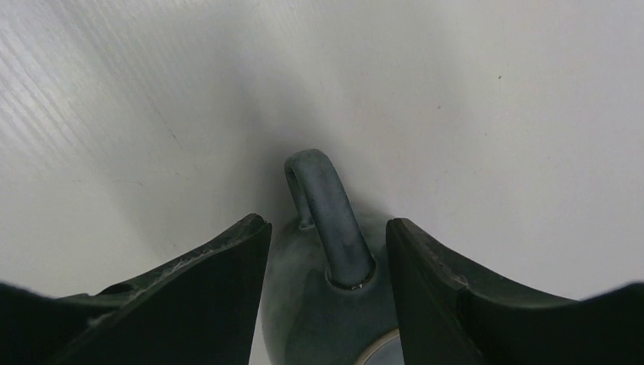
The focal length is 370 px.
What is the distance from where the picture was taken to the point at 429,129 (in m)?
0.216

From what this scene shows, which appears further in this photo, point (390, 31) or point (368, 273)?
point (390, 31)

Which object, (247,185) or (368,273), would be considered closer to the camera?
(368,273)

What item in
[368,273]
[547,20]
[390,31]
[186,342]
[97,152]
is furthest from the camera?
[547,20]

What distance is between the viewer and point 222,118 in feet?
0.574

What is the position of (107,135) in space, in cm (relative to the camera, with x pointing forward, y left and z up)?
(16.2, 9.4, 2.1)

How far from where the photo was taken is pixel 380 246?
0.155 m

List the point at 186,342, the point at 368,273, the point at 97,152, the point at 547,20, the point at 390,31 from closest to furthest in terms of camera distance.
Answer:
1. the point at 186,342
2. the point at 368,273
3. the point at 97,152
4. the point at 390,31
5. the point at 547,20

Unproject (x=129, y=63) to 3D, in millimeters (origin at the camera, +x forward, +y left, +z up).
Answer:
(154, 81, 50)

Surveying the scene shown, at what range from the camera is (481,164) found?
0.241 m

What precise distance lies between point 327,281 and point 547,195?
0.216 m

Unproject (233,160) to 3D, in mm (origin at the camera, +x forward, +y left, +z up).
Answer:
(185, 44, 11)

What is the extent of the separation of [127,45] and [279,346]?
5.53 inches

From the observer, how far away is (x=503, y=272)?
292 mm

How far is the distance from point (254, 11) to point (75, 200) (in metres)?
0.117

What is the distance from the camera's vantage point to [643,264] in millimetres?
362

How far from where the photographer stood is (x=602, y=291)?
1.164 feet

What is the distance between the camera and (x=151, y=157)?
0.563ft

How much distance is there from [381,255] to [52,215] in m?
0.148

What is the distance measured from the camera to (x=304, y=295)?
0.151 meters

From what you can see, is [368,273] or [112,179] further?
[112,179]

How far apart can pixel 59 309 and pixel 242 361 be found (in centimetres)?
7.9

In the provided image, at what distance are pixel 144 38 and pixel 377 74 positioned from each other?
0.366 feet
